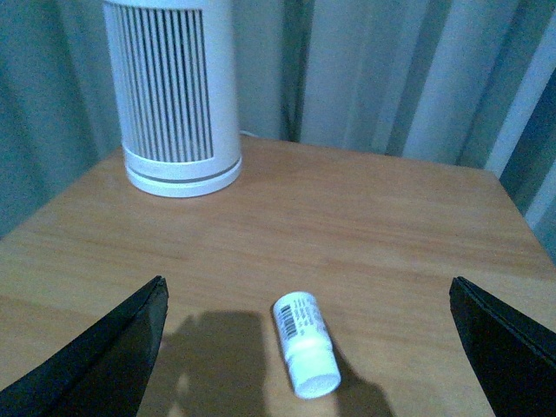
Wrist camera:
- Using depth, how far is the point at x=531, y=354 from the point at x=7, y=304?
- ~293 mm
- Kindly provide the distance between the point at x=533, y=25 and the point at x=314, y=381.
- ~481 mm
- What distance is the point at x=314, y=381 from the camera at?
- ~184 mm
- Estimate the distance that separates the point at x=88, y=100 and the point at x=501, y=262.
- ~666 mm
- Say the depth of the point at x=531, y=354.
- ~72 mm
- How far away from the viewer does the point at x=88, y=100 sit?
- ~612 mm
